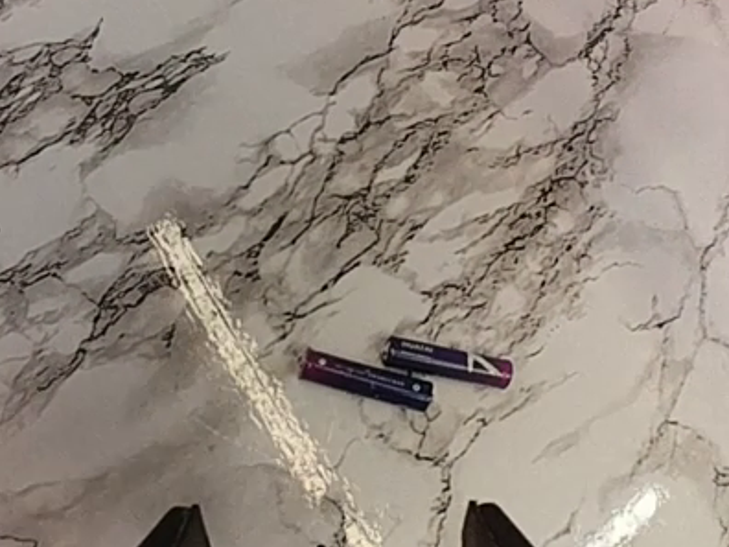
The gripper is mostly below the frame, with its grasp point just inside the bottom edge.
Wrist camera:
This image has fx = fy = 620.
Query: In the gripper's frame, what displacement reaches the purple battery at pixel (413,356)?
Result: right: 2.6 cm, down: 3.4 cm and forward: 9.6 cm
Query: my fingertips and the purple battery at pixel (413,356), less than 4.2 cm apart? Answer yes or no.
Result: no
